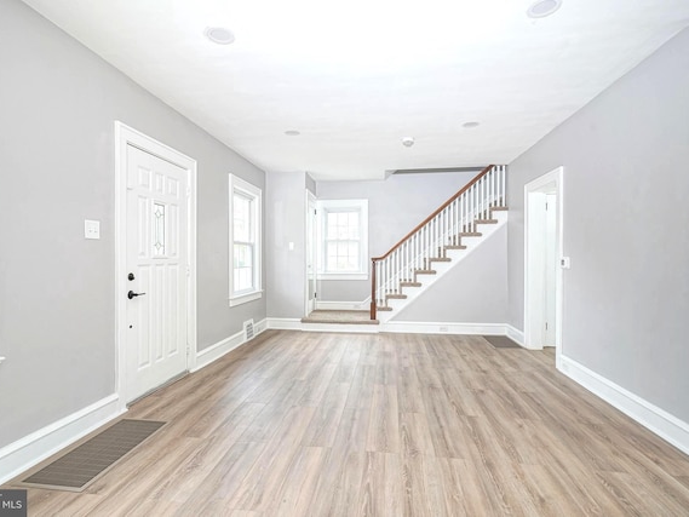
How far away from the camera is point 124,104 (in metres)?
3.00

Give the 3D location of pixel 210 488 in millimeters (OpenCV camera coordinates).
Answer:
(-717, 1223, 2036)

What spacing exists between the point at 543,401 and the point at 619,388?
1.89 feet

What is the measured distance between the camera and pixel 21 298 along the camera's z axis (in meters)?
2.14

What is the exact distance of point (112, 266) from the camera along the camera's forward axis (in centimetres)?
287

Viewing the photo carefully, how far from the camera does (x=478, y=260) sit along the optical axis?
6251 millimetres

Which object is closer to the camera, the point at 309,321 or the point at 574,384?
the point at 574,384

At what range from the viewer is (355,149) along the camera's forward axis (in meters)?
5.21

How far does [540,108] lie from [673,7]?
1507mm

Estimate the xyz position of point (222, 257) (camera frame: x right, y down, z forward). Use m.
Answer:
(-1.54, -0.02, 4.82)

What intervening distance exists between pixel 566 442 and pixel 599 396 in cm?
114

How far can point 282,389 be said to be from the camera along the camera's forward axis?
11.9ft

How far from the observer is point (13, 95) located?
6.87 feet

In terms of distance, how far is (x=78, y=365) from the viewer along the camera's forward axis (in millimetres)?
2562

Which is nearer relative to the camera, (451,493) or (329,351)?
(451,493)

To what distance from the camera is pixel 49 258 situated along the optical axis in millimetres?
2321

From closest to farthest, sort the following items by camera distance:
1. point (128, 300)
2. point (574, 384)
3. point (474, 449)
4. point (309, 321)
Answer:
point (474, 449), point (128, 300), point (574, 384), point (309, 321)

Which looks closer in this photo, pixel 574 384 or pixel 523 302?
pixel 574 384

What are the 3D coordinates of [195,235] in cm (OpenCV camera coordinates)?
(-161, -25, 412)

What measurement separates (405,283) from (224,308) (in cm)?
291

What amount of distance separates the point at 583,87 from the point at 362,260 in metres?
4.85

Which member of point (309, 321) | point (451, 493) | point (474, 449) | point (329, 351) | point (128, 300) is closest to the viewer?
point (451, 493)

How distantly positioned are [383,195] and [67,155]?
18.8 ft
